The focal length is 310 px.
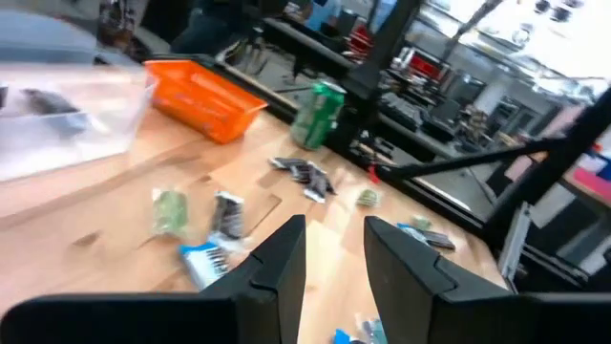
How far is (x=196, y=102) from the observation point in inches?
16.33

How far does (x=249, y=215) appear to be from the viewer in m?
0.333

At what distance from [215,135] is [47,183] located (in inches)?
8.40

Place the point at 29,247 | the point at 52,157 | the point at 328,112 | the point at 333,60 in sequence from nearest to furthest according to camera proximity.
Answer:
the point at 29,247 → the point at 52,157 → the point at 328,112 → the point at 333,60

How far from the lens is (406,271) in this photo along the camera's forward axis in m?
0.071

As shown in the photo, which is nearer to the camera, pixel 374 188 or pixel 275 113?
pixel 374 188

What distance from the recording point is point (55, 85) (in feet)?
1.199

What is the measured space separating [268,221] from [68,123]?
0.655 feet

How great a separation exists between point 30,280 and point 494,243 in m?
0.677

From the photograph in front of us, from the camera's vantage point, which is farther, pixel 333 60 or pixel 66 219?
pixel 333 60

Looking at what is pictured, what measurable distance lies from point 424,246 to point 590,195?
2209 mm

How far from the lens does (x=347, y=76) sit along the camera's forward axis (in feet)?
1.998

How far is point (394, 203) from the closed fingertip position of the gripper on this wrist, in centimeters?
47.6

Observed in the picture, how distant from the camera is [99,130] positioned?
0.281 meters

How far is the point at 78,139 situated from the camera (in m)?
0.267

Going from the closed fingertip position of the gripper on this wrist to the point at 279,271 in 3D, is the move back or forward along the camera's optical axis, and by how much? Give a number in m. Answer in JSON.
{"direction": "back", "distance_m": 0.044}

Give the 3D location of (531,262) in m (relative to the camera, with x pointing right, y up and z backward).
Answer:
(0.436, -0.171, -0.598)

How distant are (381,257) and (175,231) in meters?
0.219

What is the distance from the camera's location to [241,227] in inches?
12.01

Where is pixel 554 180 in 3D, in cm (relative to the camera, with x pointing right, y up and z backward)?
(44.0, -1.0, -54.7)

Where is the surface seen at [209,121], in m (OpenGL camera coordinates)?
(-0.136, 0.073, -0.425)

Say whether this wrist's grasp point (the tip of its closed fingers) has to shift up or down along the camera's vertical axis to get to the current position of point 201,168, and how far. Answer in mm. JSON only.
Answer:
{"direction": "up", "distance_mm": 26}

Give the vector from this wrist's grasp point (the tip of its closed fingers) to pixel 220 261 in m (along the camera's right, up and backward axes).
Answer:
(-0.082, -0.051, -0.141)

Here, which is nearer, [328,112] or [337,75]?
[328,112]

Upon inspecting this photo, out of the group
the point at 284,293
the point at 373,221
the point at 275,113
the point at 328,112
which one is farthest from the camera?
the point at 275,113

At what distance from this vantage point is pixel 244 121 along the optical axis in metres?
0.450

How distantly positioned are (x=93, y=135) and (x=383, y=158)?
56.7cm
